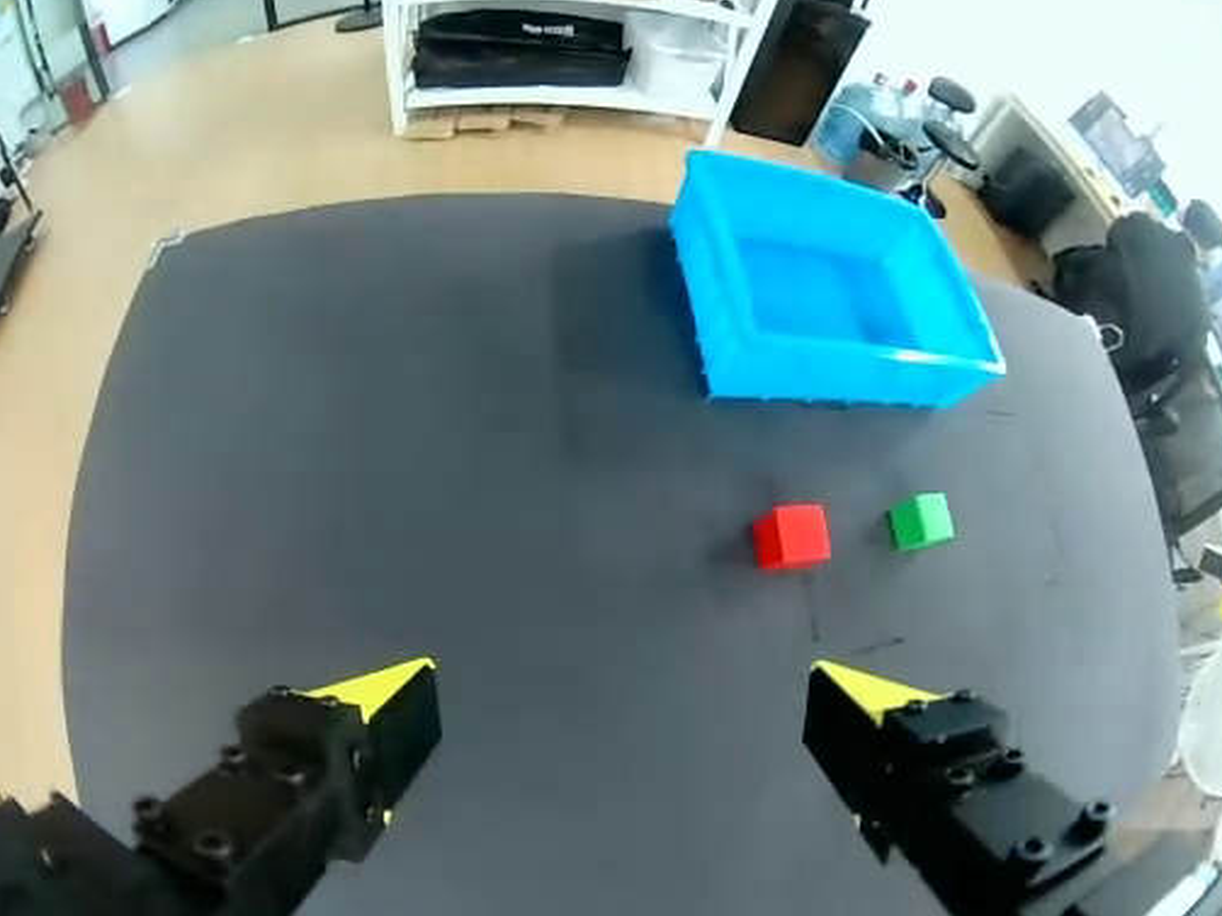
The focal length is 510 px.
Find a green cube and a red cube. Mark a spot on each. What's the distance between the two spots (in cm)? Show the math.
Green cube: at (919, 521), depth ≈ 28.1 cm
Red cube: at (788, 533), depth ≈ 26.0 cm
Offset in the image plane ≈ 9.8 cm
Depth offset = 28.1 - 26.0 = 2.1 cm
Straight-line distance = √(offset in the image plane² + depth offset²) = √(9.8² + 2.1²) = 10.0 cm
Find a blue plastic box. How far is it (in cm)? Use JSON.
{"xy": [832, 295], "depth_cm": 36.1}
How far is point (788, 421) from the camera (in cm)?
31.6
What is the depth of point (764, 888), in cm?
21.4
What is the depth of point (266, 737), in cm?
6.1
